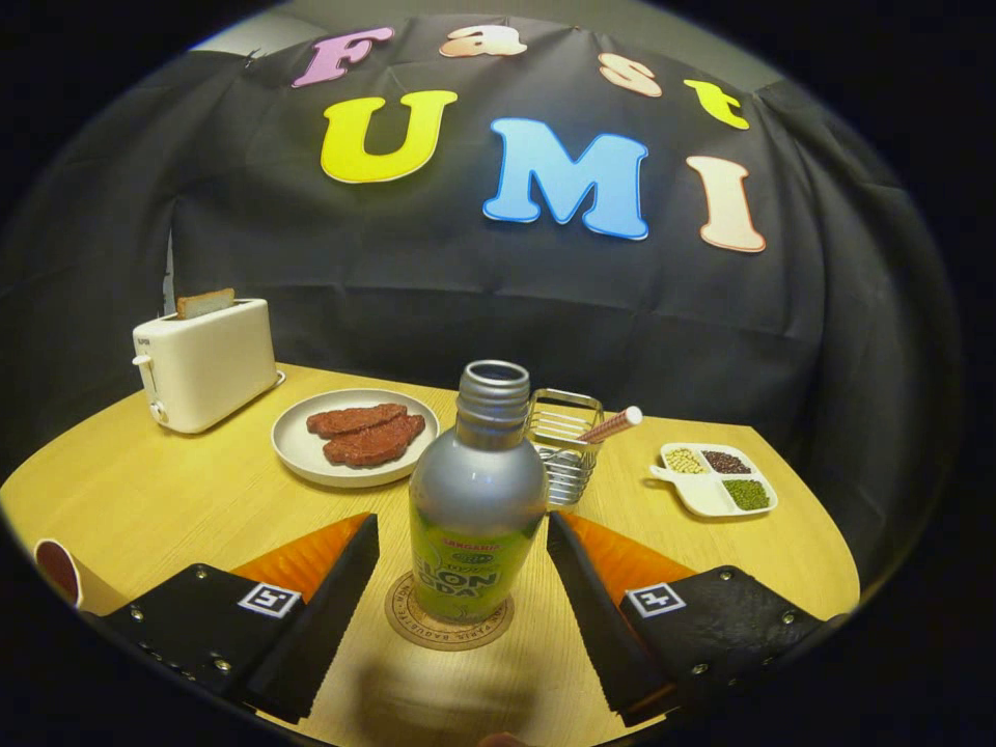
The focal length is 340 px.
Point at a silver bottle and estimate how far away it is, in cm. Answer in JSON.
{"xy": [477, 478], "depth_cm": 11.4}
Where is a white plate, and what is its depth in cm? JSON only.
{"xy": [298, 447], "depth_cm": 35.6}
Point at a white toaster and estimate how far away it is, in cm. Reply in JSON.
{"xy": [205, 364], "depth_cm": 36.9}
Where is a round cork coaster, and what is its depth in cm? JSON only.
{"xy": [445, 636], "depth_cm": 15.8}
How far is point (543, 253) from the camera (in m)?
0.563
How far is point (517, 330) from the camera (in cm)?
62.2
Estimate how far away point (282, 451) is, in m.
0.327
